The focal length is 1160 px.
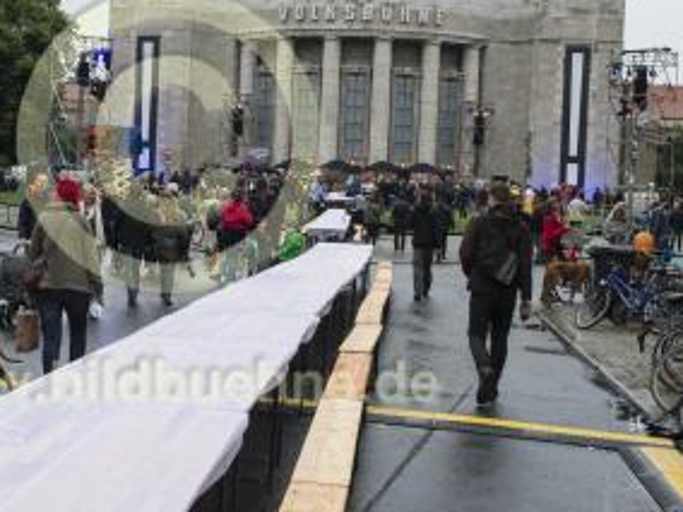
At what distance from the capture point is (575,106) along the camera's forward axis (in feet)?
263

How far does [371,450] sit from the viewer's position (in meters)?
8.34

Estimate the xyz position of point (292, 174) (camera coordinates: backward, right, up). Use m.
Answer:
(-32.02, -1.38, 2.26)

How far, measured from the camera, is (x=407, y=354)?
13344 mm

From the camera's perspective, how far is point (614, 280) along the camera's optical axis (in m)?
16.7

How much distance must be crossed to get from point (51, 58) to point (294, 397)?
3981 cm

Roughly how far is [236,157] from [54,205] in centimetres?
6652

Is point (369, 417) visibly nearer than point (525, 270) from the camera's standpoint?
Yes

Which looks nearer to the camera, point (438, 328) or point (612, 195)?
point (438, 328)

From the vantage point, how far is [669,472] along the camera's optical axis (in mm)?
8250

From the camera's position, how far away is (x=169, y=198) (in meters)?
19.3

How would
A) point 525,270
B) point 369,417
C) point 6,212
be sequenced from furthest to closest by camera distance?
1. point 6,212
2. point 525,270
3. point 369,417

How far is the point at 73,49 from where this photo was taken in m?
60.0

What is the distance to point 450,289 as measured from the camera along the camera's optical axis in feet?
73.3

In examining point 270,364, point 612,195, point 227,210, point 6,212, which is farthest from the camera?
point 612,195

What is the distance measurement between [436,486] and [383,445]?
1.13m

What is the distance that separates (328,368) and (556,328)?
567 centimetres

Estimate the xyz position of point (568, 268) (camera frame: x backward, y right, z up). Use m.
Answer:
(-19.35, 3.68, -0.19)

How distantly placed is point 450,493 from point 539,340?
8488 mm

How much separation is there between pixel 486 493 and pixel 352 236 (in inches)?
774

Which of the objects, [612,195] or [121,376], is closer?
[121,376]

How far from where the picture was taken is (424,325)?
16.2m

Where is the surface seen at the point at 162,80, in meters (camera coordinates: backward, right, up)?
(-74.95, -11.72, 11.49)
